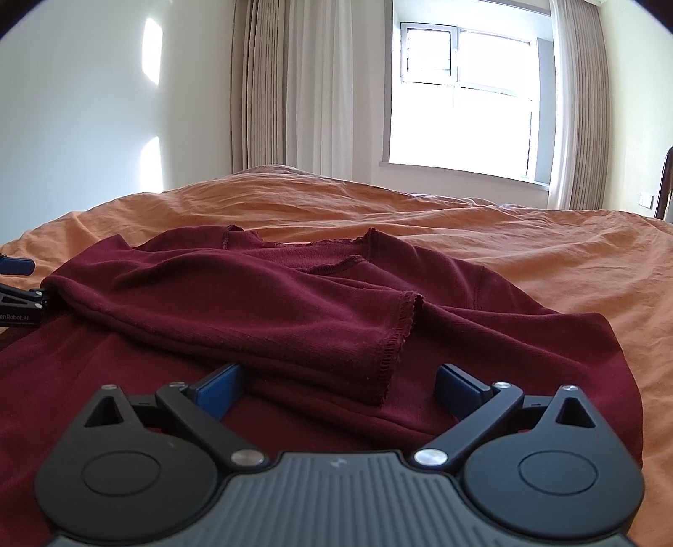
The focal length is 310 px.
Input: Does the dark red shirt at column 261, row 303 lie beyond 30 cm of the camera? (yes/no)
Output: No.
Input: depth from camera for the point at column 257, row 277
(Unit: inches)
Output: Depth: 8.4 in.
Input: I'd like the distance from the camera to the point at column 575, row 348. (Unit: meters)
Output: 0.160 m from the camera.
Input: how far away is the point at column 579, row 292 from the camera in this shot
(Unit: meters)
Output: That's 0.261 m.
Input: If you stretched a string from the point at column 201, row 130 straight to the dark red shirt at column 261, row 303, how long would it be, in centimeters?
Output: Close to 263.6 cm.
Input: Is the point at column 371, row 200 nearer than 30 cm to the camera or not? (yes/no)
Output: No.
